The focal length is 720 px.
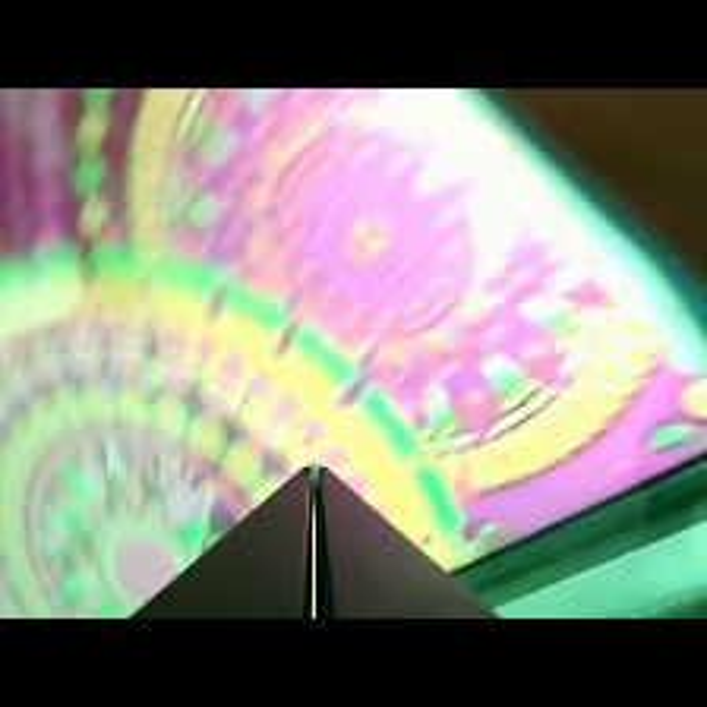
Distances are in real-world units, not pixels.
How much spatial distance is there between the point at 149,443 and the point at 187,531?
0.280 feet

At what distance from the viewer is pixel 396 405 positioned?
1.676 ft

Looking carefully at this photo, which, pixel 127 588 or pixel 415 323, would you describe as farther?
pixel 127 588

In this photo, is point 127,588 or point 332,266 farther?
point 127,588

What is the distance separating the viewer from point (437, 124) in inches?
17.38

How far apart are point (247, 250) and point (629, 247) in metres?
0.253

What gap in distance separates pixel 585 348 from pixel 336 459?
19.6 cm

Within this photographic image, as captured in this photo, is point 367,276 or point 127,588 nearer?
point 367,276

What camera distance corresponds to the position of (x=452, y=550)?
1.726ft

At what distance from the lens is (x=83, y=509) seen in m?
0.681

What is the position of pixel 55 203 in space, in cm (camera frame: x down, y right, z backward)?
(-15.3, -20.3, -58.4)

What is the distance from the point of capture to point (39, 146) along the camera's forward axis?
22.52 inches

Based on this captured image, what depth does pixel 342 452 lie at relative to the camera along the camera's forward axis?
21.33 inches

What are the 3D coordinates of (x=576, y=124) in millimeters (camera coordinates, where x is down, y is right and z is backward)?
(-151, 152, -409)

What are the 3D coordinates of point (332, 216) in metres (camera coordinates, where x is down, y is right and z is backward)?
(-0.119, 0.018, -0.489)

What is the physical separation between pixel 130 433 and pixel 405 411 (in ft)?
0.829

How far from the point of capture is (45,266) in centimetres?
60.8

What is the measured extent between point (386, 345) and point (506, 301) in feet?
0.286

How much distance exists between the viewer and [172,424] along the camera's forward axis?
60.5 centimetres

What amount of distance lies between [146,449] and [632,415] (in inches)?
15.17

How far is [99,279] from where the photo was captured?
589 millimetres
